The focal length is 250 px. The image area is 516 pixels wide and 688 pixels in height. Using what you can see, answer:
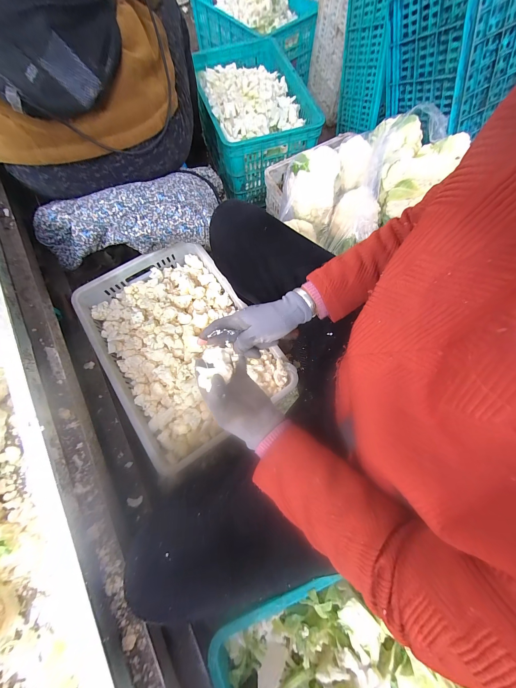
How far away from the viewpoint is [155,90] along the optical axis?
1.648 feet

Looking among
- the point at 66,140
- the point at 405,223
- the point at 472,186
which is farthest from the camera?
the point at 66,140

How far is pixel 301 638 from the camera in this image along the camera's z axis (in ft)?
1.371

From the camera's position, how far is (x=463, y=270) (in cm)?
16.4

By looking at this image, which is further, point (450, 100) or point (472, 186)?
point (450, 100)

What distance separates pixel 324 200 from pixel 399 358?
56.7 cm

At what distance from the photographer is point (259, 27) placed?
1047mm

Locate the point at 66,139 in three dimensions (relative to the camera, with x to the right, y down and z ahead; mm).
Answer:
(-380, -406, 492)

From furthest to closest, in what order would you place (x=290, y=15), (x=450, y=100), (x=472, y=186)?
(x=290, y=15)
(x=450, y=100)
(x=472, y=186)

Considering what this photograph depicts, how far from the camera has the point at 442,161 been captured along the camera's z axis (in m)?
0.576

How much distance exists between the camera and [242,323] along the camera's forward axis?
360 mm

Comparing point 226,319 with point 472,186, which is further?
point 226,319

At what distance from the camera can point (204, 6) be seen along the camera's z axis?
1.192 metres

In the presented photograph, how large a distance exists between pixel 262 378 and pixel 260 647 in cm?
47.5

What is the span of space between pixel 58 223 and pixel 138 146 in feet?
0.838

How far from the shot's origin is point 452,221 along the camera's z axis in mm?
160

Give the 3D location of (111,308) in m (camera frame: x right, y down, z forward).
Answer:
(-0.400, -0.098, 0.678)

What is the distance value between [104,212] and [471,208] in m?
0.655

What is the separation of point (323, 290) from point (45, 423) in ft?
1.439

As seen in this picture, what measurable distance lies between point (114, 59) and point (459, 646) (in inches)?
33.56

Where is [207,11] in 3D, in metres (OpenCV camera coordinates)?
(-0.242, -1.601, 1.193)

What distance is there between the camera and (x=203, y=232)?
57.7 cm
